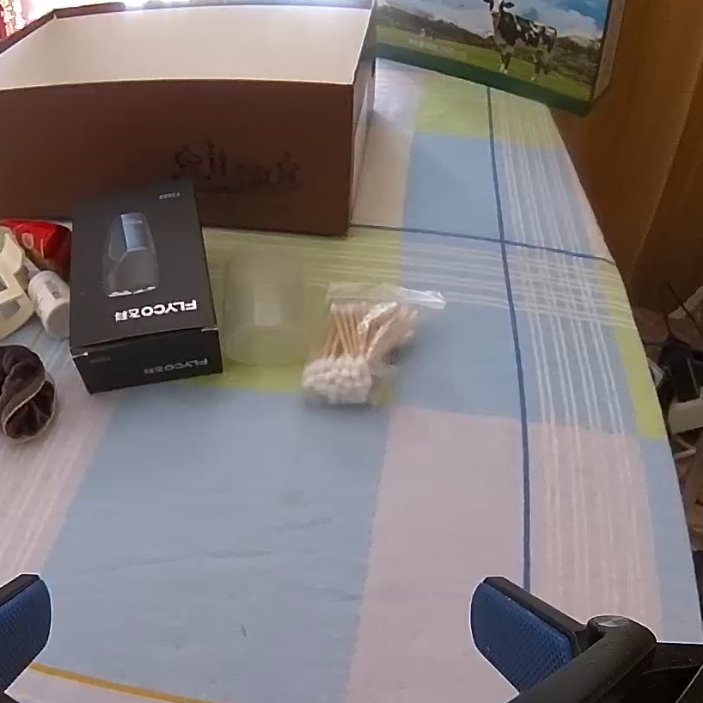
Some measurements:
Starting from the centre of the picture, which direction leads toward the dark scrunchie at [3, 392], right or left? Answer: Left.
In a list sorted by increasing x-coordinate, would an object exactly at the image centre come after or before the black FLYCO box at [143, 293]? Answer: After.
